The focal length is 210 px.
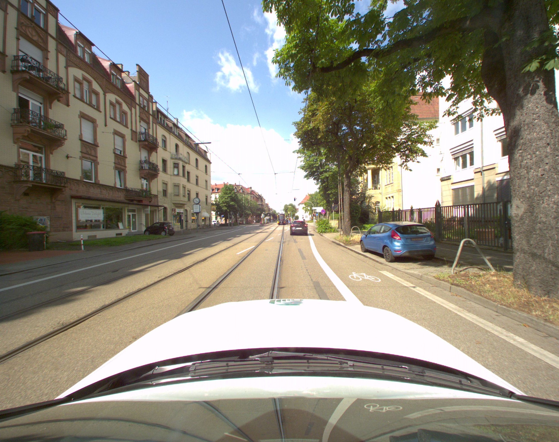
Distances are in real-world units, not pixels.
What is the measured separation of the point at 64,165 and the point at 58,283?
1683 centimetres

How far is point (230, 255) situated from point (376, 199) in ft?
90.4

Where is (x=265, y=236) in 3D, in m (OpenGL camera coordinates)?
(-1.73, -1.59, -20.57)

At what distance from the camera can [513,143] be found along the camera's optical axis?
3.85 meters

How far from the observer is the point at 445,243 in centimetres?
1107

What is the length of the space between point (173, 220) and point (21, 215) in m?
20.4

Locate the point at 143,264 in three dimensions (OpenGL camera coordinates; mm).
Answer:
(-5320, -1677, -7973)

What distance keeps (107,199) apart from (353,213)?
2599cm

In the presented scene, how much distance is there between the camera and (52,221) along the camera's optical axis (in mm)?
15504

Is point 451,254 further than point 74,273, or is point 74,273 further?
point 451,254

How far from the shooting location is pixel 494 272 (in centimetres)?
512

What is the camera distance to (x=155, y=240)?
1779 centimetres

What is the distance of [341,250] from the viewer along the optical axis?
36.3ft

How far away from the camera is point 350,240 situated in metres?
14.0

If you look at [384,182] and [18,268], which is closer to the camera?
[18,268]

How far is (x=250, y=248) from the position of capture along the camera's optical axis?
1150cm

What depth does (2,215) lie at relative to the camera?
1206cm

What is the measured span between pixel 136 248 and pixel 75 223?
8.42 m

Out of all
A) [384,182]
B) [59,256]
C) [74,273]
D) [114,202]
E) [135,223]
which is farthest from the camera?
[384,182]

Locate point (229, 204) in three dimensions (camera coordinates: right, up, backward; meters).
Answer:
(-16.97, 4.87, -65.56)

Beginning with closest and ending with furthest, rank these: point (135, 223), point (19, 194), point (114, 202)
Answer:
point (19, 194)
point (114, 202)
point (135, 223)

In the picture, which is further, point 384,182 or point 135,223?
point 384,182

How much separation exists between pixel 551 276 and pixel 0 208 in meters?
23.5
